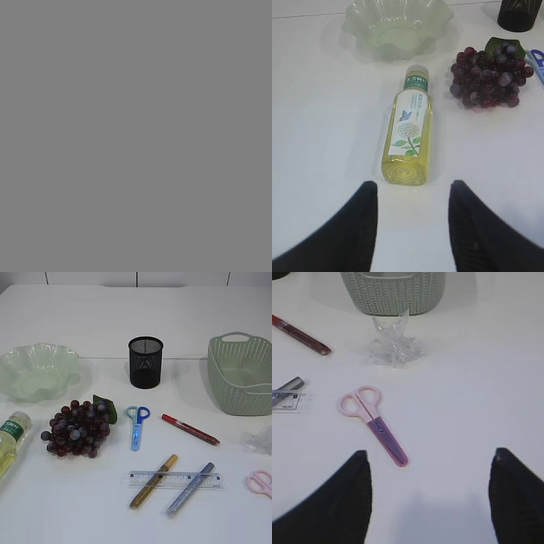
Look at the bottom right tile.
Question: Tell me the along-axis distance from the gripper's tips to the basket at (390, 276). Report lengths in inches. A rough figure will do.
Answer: 14 in

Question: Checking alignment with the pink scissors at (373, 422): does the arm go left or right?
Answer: left

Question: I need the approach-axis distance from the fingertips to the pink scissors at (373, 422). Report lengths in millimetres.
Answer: 237 mm

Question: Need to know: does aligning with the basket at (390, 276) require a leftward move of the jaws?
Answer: yes

